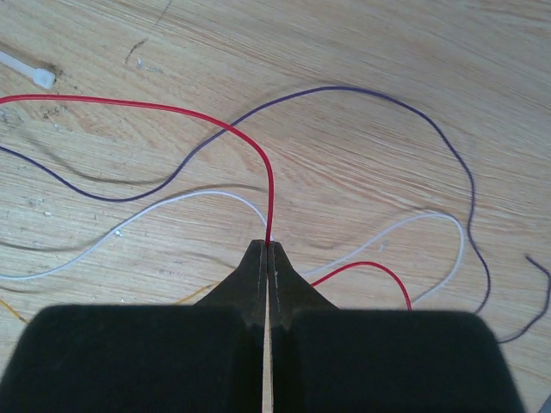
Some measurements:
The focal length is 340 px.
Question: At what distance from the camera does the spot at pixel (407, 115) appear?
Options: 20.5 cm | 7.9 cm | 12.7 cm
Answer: 20.5 cm

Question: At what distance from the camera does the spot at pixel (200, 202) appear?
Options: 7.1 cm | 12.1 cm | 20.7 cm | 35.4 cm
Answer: 20.7 cm

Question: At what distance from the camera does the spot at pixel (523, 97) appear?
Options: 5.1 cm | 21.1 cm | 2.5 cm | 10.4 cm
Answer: 21.1 cm

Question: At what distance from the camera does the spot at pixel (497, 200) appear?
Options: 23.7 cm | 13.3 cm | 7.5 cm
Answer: 23.7 cm

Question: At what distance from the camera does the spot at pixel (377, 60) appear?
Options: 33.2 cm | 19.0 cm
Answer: 19.0 cm

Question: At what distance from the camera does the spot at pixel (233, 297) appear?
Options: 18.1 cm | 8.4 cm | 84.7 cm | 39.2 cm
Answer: 8.4 cm

